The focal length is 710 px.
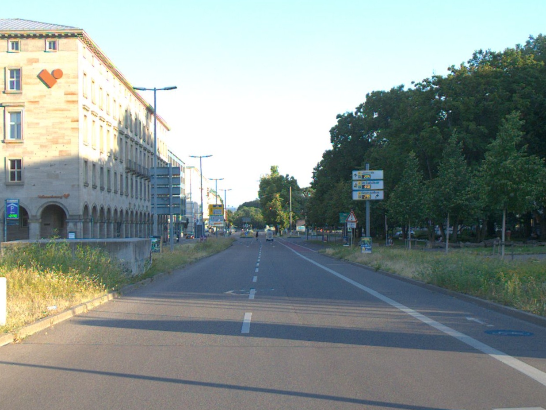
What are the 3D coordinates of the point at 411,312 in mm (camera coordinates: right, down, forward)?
(2832, 2098, 14650)

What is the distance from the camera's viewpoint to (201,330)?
11501mm

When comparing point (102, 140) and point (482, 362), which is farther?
point (102, 140)

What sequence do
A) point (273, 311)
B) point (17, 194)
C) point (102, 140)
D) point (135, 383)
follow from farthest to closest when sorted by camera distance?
point (102, 140) > point (17, 194) > point (273, 311) > point (135, 383)

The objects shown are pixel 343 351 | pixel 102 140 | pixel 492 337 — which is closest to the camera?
pixel 343 351

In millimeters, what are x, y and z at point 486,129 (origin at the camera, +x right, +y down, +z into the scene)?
(22124, -7473, 74893)

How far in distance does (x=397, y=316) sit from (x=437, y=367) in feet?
18.4

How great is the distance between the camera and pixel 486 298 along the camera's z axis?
16423 mm

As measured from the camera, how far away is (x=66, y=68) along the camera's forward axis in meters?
67.9

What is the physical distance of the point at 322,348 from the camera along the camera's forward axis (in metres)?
9.63

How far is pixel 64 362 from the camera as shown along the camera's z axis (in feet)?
27.4

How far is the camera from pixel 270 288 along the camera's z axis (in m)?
21.3

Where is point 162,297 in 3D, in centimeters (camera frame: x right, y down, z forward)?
(-275, 218, 1763)

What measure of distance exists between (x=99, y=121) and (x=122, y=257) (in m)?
59.0

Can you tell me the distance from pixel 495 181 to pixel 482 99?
128 feet

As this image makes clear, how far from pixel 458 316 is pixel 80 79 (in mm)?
60243

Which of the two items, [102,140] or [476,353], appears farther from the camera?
[102,140]

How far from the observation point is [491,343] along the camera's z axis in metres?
10.4

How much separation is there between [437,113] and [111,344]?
61.7m

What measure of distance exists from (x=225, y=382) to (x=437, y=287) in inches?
548

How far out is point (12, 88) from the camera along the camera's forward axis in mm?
73489

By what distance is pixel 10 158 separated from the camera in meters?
67.5

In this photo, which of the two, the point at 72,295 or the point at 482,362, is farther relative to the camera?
the point at 72,295
